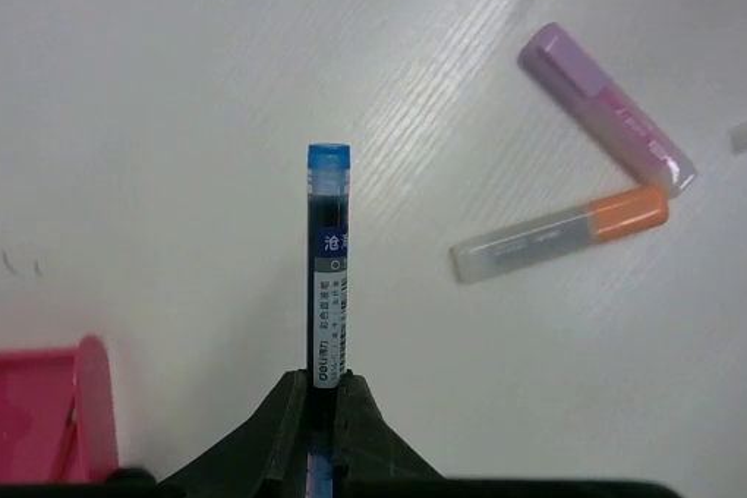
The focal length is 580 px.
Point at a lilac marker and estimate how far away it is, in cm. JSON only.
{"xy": [554, 59], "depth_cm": 30.0}
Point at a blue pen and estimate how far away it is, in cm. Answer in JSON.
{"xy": [330, 160], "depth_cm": 12.4}
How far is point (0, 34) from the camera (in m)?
0.301
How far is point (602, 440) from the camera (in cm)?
34.2
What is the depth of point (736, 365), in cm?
33.9
